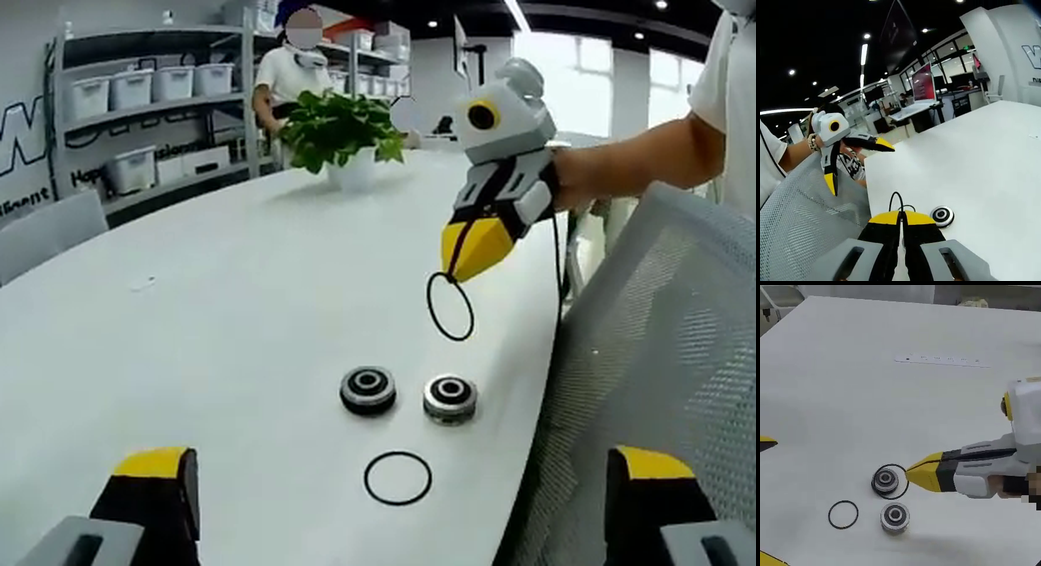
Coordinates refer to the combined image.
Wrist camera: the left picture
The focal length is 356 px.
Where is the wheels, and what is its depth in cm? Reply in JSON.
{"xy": [369, 391], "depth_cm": 26.4}
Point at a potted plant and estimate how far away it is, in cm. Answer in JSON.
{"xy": [336, 133], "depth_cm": 88.0}
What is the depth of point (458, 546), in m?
0.168
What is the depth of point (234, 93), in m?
2.123
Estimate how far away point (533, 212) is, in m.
0.241
